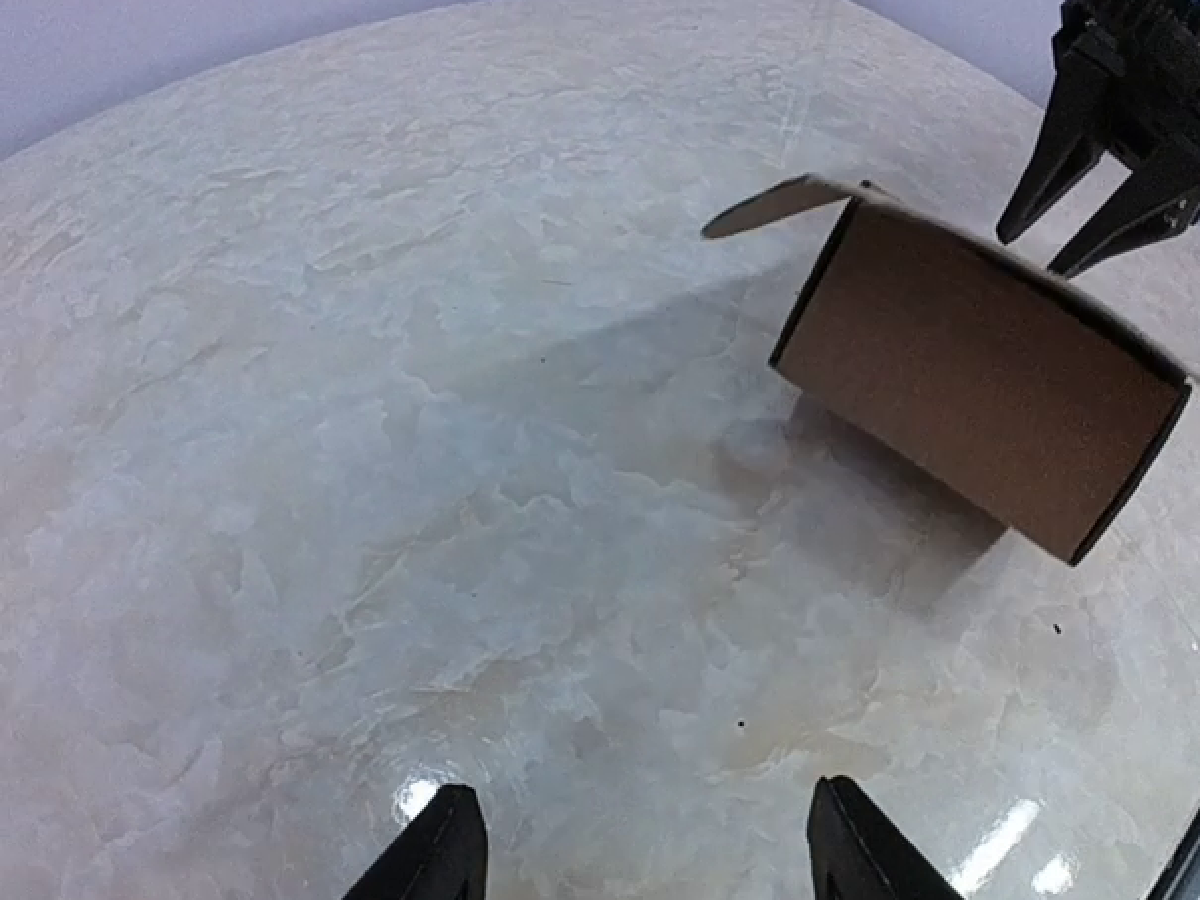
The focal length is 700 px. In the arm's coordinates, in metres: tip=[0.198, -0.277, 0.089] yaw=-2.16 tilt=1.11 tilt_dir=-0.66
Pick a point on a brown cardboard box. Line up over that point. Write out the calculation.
Brown cardboard box: pixel (959, 351)
Spot straight below the gripper: (603, 860)
Offset right in the picture ≈ 0.092 m
Offset up in the picture ≈ 0.117 m
Picture right, in the arm's axes = (cos(yaw), sin(yaw)) = (cos(-2.16), sin(-2.16)) = (-0.556, -0.831)
Picture up, in the arm's axes = (-sin(yaw), cos(yaw)) = (0.831, -0.556)
Move = offset right × picture right + offset up × picture up = 0.092 × (-0.556, -0.831) + 0.117 × (0.831, -0.556) = (0.046, -0.142) m
Goal = tip + move = (0.198, -0.277) + (0.046, -0.142) = (0.244, -0.419) m
Distance to move = √(0.046² + (-0.142)²) = 0.149 m
Lined up to begin with (within 0.02 m)? 0.149 ≥ 0.02, so no
